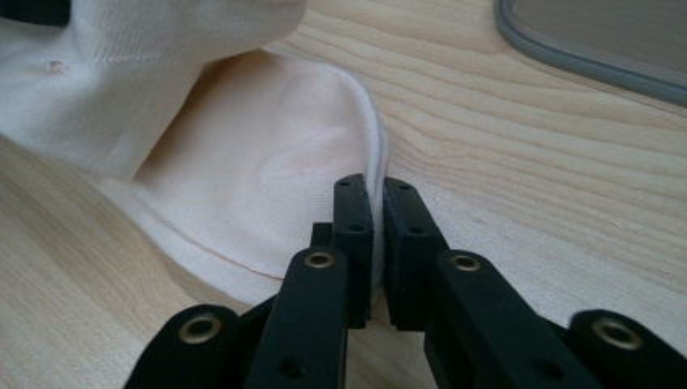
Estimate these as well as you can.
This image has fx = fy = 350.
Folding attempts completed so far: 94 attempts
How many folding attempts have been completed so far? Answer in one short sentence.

So far, 94 attempts have been completed.

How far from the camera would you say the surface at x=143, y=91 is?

0.09 metres.

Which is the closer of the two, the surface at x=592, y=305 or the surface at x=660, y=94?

The surface at x=592, y=305.

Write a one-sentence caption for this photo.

A black gripper pinches the edge of a pale piece of fabric on a light wooden surface.

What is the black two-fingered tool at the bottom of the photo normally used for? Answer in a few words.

Gripping and holding objects

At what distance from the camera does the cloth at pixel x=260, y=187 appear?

0.11 metres.

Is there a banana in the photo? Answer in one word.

No

